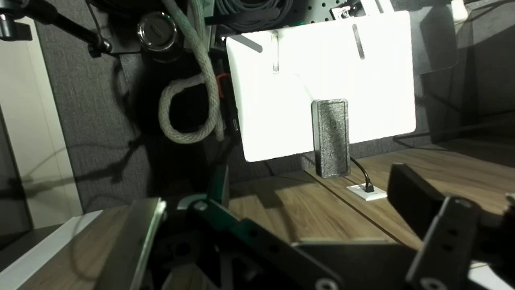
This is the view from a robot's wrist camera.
(1) Give me the range from the camera to the dark grey block eraser at pixel <330, 116>.
[A] 36.4 in [B] 18.8 in
Solution: B
(2) To grasp the dark grey block eraser at pixel <330, 116>, what opening width is needed?
[A] 0.7 in [B] 1.2 in [C] 2.2 in
Solution: C
(3) What is the length of the dark grey block eraser at pixel <330, 116> at its widest or tallest, whichever is longer?
[A] 26.6 in [B] 8.7 in [C] 15.2 in [D] 5.0 in
Solution: D
